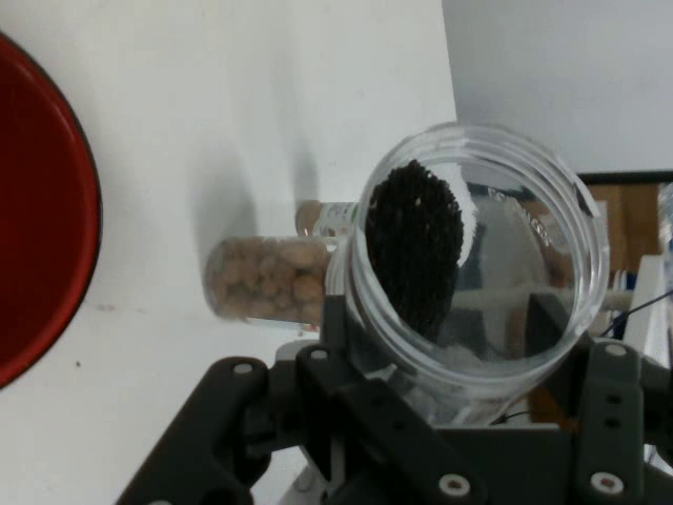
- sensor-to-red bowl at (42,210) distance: 30cm.
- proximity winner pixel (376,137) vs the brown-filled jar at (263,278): The brown-filled jar at (263,278).
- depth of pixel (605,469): 10cm.
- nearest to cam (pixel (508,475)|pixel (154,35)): Pixel (508,475).
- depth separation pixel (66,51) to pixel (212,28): 9cm.
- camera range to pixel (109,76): 38cm.
